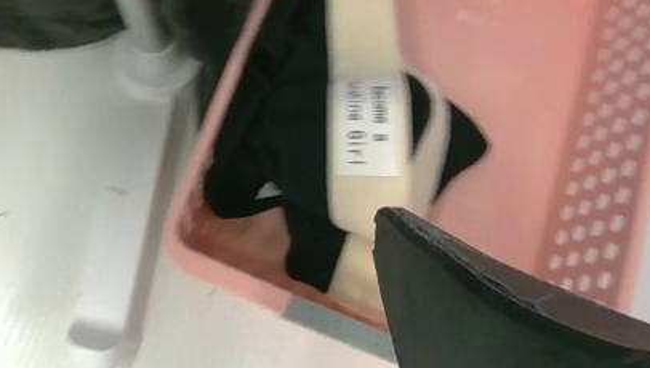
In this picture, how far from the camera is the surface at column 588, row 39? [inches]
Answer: 18.8in from the camera.
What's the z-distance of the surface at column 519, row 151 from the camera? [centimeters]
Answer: Looks like 44.9cm.
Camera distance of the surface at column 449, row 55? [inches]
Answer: 18.0in from the camera.
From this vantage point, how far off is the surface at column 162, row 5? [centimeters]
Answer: The camera is 33.9cm from the surface at column 162, row 5.
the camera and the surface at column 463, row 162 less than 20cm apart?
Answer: No.
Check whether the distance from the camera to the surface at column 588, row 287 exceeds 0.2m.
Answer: Yes.
